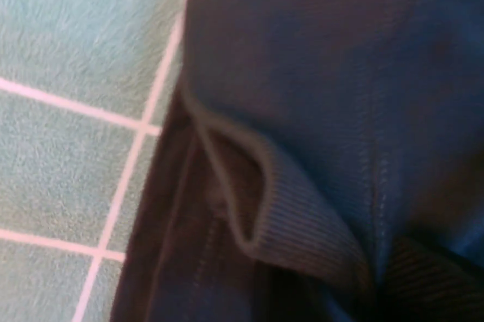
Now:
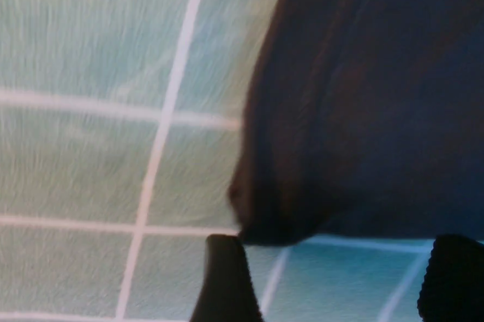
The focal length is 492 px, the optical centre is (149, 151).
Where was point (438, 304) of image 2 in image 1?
on the gripper
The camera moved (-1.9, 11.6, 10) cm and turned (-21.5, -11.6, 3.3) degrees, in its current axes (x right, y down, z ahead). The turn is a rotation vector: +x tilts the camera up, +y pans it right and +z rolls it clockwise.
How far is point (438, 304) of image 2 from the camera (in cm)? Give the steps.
Match in image 1: it moves with the camera, so can't triangulate
Estimated depth ≈ 11.1 cm
